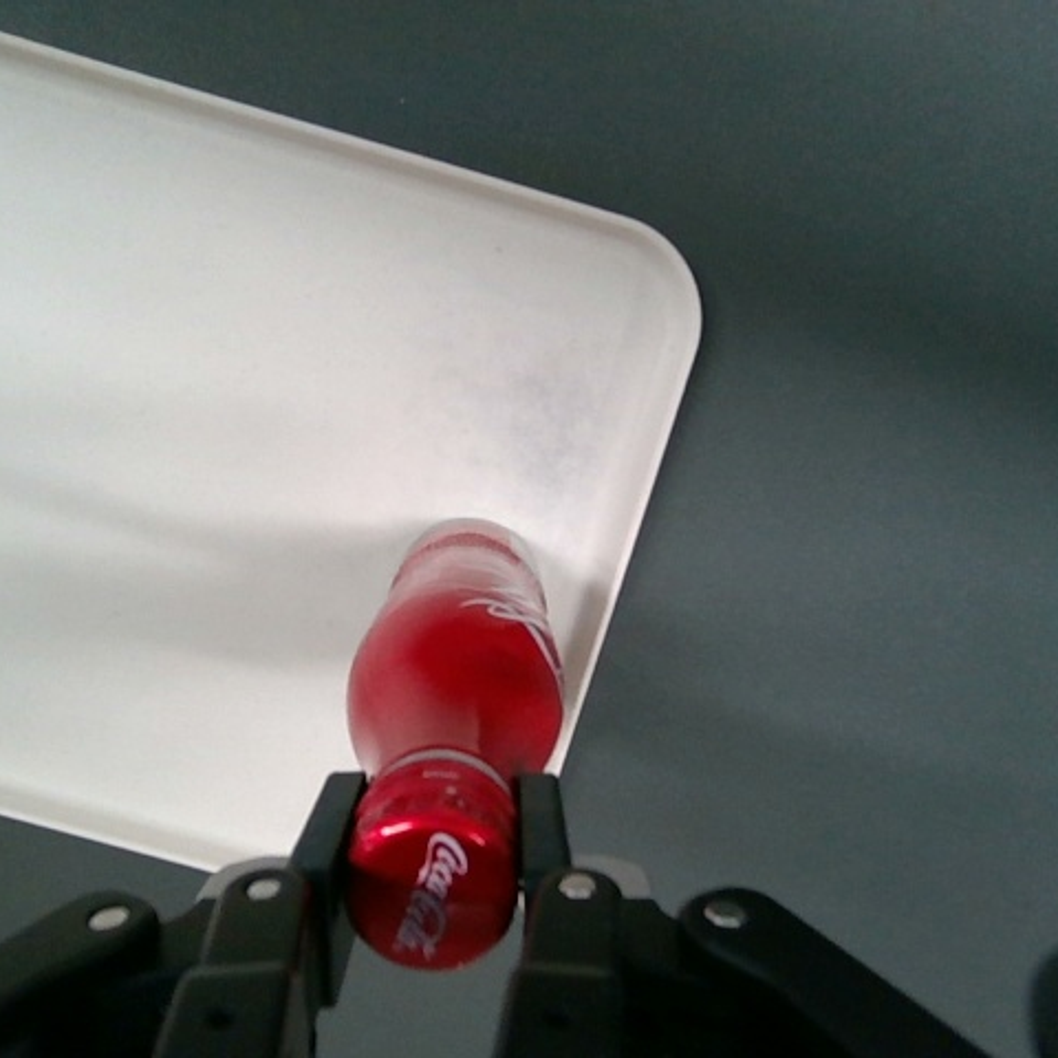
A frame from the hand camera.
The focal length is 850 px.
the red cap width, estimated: 0.024 m.
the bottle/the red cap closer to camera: The red cap.
